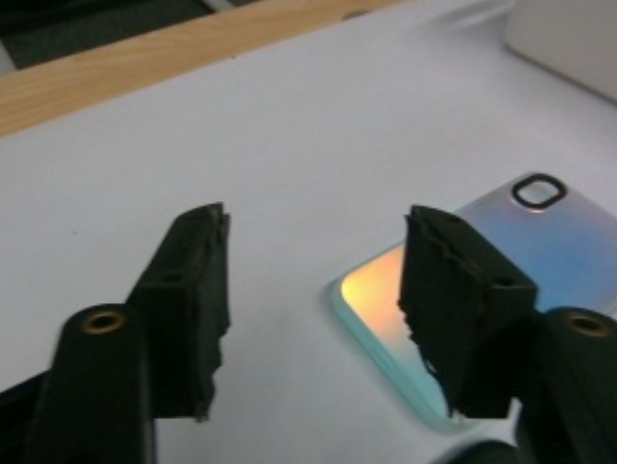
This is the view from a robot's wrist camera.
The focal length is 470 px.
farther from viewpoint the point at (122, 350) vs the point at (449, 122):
The point at (449, 122).
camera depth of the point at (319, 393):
6.9 inches.
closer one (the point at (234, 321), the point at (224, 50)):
The point at (234, 321).
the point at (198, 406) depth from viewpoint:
3.2 inches.
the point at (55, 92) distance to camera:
12.1 inches.
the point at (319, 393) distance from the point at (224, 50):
11.0 inches.
